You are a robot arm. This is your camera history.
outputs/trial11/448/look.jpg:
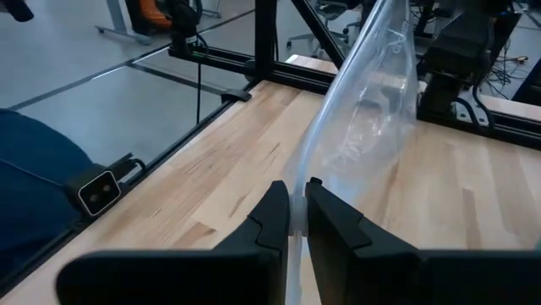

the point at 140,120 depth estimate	67.7 inches.
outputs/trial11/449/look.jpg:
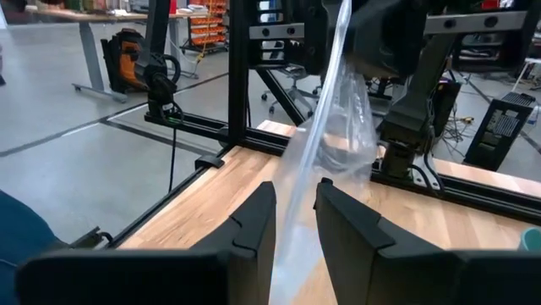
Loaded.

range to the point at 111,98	110.5 inches.
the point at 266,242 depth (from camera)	2.9 inches.
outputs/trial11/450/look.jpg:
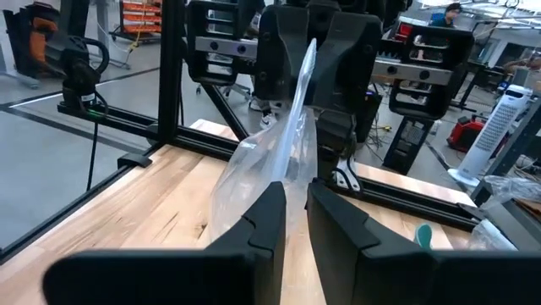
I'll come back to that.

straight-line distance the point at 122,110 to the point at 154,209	14.5 inches.
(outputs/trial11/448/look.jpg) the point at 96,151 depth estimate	58.5 inches.
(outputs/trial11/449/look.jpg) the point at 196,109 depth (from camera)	106.1 inches.
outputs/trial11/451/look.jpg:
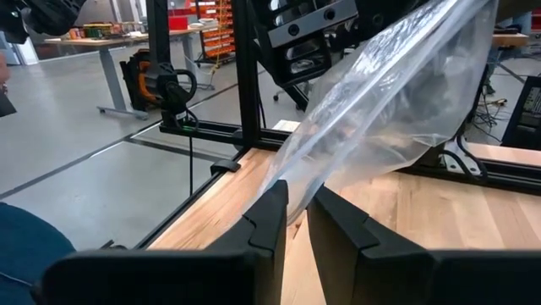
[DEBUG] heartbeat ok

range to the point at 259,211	3.1 inches.
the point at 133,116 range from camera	114.9 inches.
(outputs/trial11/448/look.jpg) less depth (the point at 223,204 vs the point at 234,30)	The point at 223,204.
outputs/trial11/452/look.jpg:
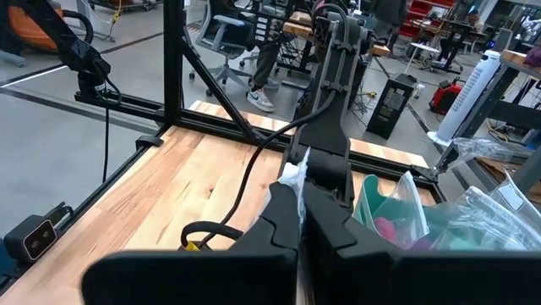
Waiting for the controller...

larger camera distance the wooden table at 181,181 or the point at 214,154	The point at 214,154.
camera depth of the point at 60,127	74.1 inches.
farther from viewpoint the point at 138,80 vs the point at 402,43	The point at 402,43.
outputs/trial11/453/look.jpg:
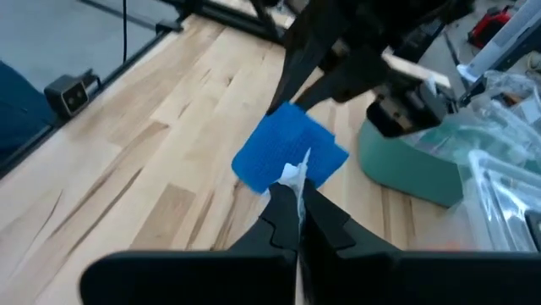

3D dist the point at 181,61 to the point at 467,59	130.9 inches.
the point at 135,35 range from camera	72.8 inches.
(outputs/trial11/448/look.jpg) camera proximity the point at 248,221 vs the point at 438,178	The point at 248,221.
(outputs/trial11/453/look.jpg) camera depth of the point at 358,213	17.6 inches.
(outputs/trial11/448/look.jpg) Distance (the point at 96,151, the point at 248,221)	66.8 inches.
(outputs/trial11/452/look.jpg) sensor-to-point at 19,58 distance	94.1 inches.
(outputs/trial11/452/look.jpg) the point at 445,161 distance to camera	73.5 inches.
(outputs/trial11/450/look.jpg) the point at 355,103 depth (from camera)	7.0 inches.
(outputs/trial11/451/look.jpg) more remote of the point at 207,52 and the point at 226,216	The point at 207,52.
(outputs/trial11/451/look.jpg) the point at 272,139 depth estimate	26.3 inches.
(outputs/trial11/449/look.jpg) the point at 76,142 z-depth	78.8 inches.
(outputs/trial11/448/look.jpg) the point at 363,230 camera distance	2.6 inches.
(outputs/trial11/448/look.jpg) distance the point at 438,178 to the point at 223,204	12.6 inches.
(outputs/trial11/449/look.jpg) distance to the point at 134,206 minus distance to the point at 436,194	36.2 inches.
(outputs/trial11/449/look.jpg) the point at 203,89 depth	127.7 inches.
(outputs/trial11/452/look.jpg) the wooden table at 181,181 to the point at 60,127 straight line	71.8 inches.
